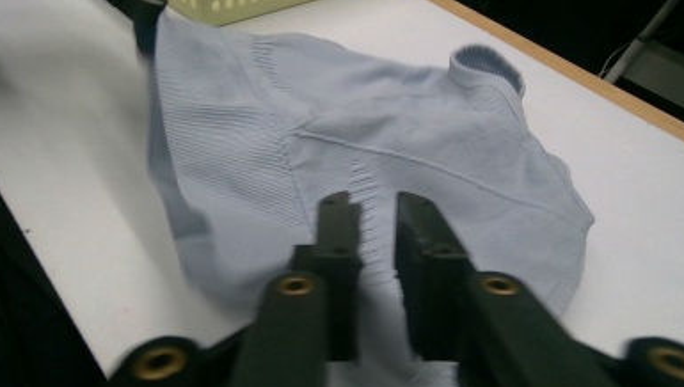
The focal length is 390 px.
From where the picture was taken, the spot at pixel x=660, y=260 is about 27.1 centimetres away.
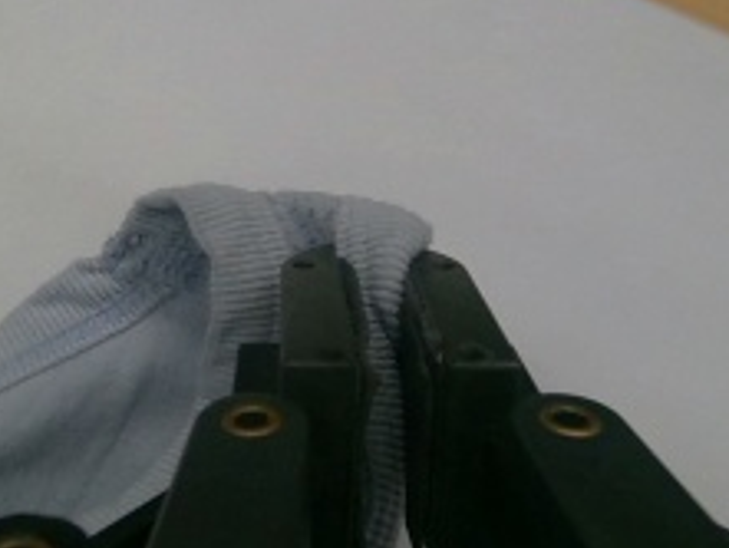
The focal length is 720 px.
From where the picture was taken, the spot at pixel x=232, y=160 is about 16.4 centimetres away.
